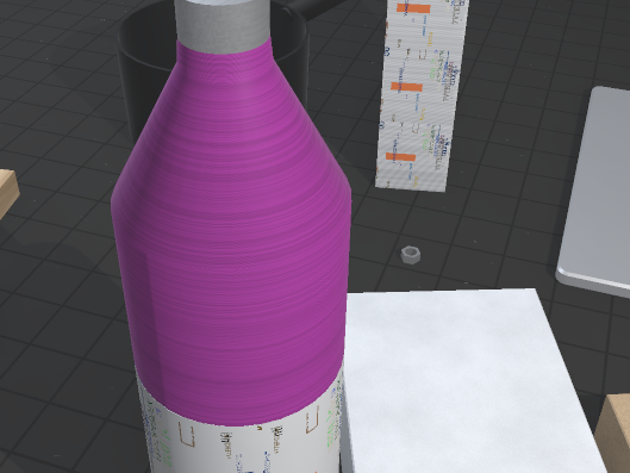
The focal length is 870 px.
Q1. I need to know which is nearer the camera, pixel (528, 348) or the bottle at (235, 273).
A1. The bottle at (235, 273)

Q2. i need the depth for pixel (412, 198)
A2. 72.9 centimetres

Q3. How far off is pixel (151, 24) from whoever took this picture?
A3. 81.5 centimetres

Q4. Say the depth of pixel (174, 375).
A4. 32.4 centimetres

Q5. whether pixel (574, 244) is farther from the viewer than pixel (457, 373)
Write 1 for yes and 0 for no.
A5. 1

